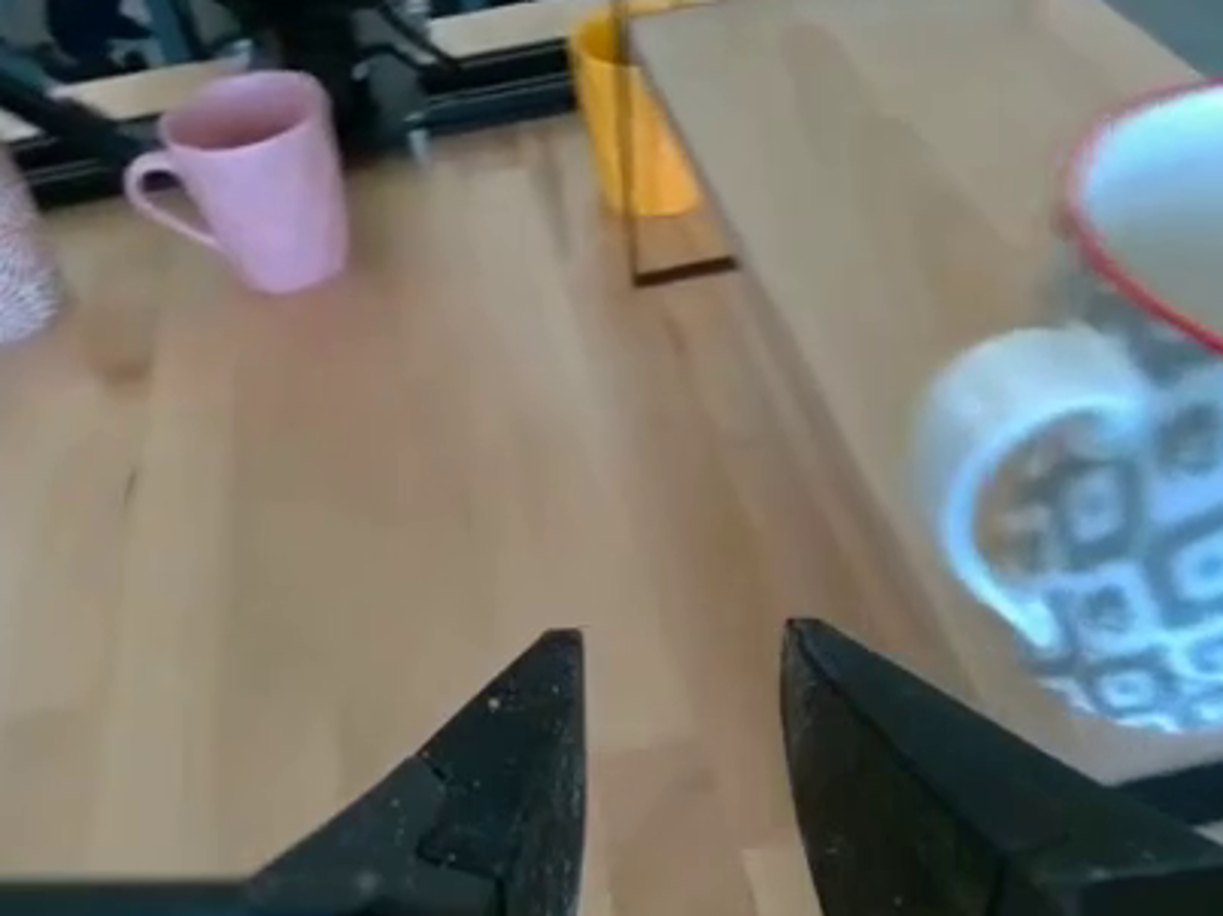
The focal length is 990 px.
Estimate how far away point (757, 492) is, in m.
0.450
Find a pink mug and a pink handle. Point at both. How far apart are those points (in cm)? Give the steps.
Pink mug: at (250, 156), depth ~ 50.8 cm
Pink handle: at (147, 165), depth ~ 54.1 cm
Difference across the image ~ 6.8 cm
Depth difference = 54.1 - 50.8 = 3.3 cm
Total distance = sqrt(difference across the image**2 + depth difference**2) = sqrt(6.8**2 + 3.3**2) = 7.6 cm
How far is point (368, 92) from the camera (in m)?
0.666
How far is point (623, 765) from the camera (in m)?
0.371
